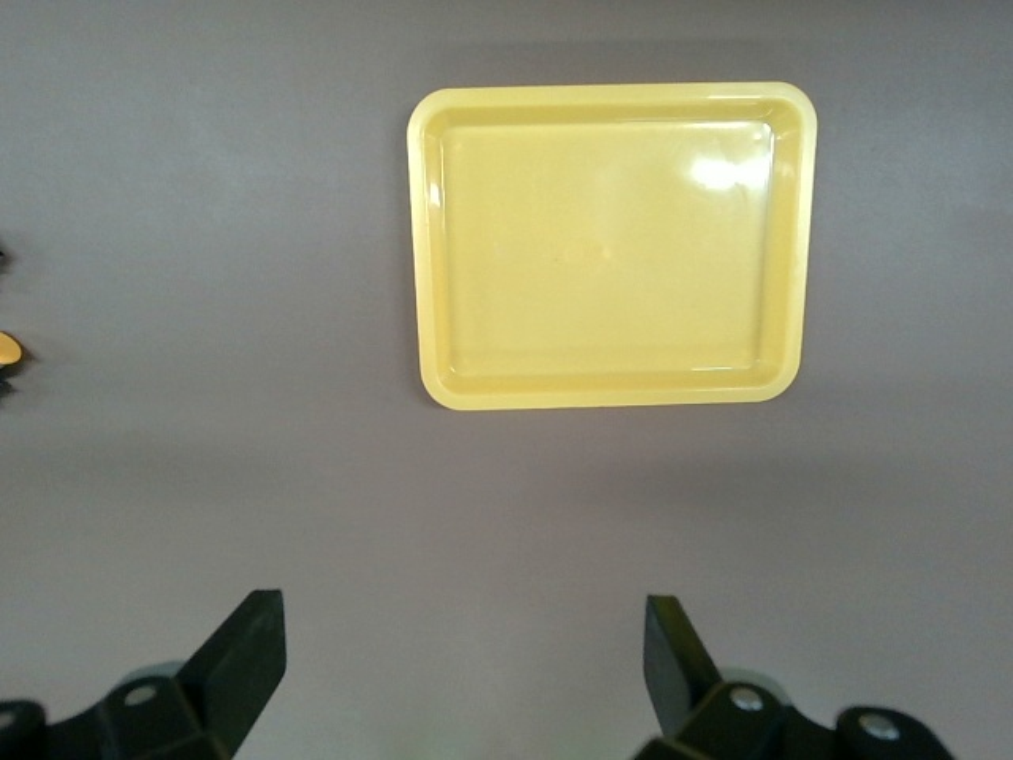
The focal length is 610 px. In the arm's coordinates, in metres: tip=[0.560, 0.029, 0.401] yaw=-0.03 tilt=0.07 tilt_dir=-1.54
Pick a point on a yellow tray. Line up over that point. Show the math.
Yellow tray: pixel (610, 233)
Going straight down, the gripper lands at: (492, 364)
Gap right in the image ≈ 0.106 m
Gap up in the image ≈ 0.115 m
Image right, in the arm's axes = (cos(yaw), sin(yaw)) = (cos(-0.03), sin(-0.03)) = (1.000, -0.030)
Image up, in the arm's axes = (-sin(yaw), cos(yaw)) = (0.030, 1.000)
Move = gap right · image right + gap up · image up = 0.106 · (1.000, -0.030) + 0.115 · (0.030, 1.000) = (0.109, 0.112) m
New position = tip + move = (0.560, 0.029) + (0.109, 0.112) = (0.669, 0.141) m
Distance to move = √(0.109² + 0.112²) = 0.156 m
Lined up to begin with (within 0.02 m)? 0.156 ≥ 0.02, so no
